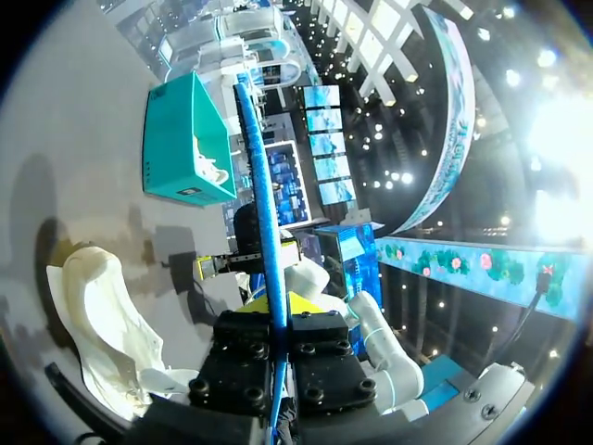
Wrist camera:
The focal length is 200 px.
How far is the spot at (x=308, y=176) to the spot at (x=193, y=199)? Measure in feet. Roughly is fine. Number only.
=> 20
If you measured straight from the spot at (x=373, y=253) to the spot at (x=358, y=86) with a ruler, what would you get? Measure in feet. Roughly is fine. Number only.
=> 18
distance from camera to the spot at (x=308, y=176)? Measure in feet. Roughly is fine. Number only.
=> 21
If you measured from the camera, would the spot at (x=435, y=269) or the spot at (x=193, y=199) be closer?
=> spot at (x=193, y=199)
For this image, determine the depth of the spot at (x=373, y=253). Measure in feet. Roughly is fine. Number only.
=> 9
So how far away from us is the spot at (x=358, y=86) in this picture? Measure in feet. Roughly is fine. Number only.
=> 17
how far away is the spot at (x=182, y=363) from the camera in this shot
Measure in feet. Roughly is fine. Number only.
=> 1
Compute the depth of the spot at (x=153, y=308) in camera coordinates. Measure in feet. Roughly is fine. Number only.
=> 1
